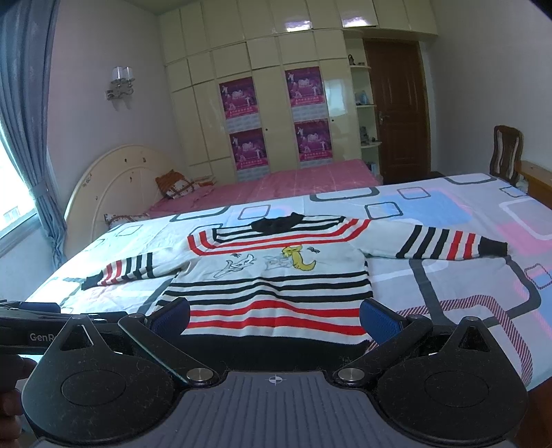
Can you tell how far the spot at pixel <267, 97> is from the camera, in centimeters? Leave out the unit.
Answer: 249.2
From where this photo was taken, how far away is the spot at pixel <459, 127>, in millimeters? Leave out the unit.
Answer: 2250
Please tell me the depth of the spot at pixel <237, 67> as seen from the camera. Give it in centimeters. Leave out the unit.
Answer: 233.0
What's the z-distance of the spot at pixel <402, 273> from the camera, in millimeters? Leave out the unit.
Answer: 438
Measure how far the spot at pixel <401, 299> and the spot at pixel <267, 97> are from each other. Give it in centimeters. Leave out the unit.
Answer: 267.9
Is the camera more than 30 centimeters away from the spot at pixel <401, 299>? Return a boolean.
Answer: True
